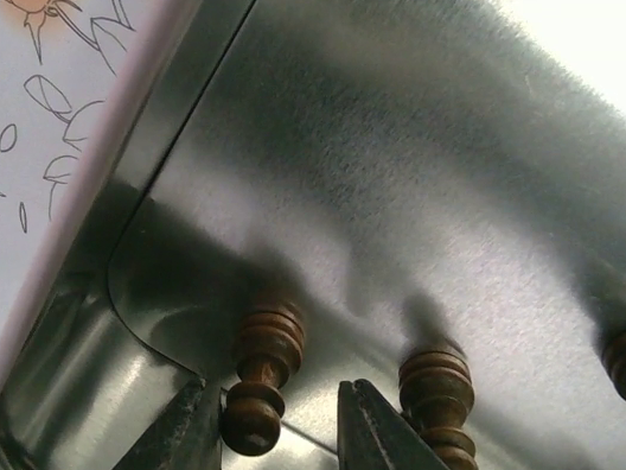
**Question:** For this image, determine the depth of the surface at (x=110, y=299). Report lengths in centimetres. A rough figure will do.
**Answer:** About 12cm.

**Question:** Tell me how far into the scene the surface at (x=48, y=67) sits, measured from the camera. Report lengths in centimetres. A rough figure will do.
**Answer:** About 9cm.

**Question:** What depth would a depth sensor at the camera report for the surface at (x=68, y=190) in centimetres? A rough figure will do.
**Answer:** About 11cm.

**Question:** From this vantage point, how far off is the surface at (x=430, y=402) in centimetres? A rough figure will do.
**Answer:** About 12cm.

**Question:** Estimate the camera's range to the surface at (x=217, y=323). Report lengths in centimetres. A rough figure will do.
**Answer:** About 12cm.

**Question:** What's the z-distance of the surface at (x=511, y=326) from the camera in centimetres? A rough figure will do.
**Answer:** About 12cm.

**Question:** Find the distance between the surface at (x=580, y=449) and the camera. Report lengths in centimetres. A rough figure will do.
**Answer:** About 13cm.

